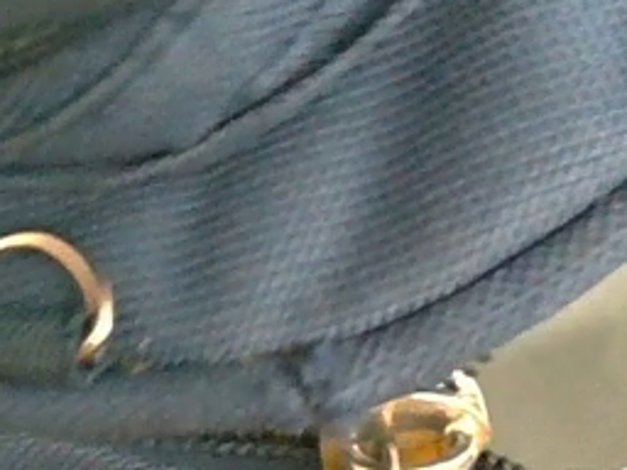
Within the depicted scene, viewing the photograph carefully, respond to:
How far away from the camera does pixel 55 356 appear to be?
0.305ft

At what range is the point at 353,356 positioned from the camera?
8.9cm

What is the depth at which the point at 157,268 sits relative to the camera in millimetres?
91

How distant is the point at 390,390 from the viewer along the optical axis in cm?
8.8

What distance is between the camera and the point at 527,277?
0.284 feet

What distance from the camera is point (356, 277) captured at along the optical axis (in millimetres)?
88

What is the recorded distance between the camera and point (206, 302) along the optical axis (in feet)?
0.30

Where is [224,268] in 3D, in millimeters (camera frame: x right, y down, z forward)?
(-8, 3, 90)

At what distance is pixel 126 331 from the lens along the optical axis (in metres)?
0.09

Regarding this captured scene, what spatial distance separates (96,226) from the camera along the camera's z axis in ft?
0.30
